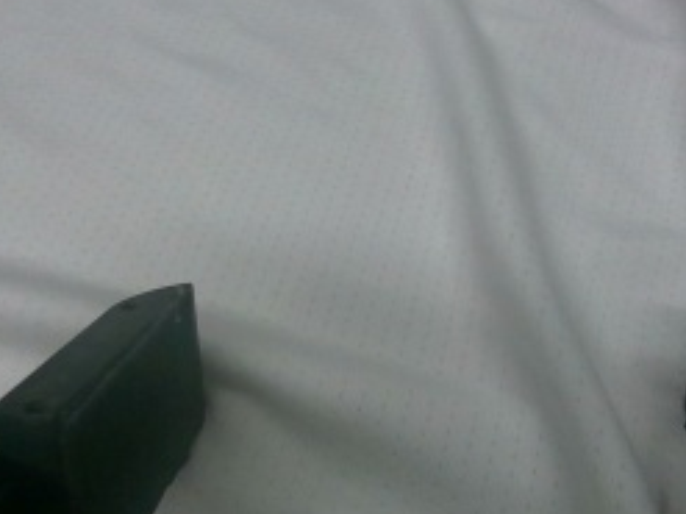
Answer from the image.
| extra depth of the surface at (642,59) over the surface at (12,420) (mm) | 88 |
| distance the surface at (440,290) to the surface at (398,231) (mm) | 16 |
| the surface at (440,290) distance to camera (mm) | 128 |
| camera depth of the surface at (567,137) (mm) | 142 |
| range the surface at (262,181) to the surface at (567,137) (mm) | 73 |
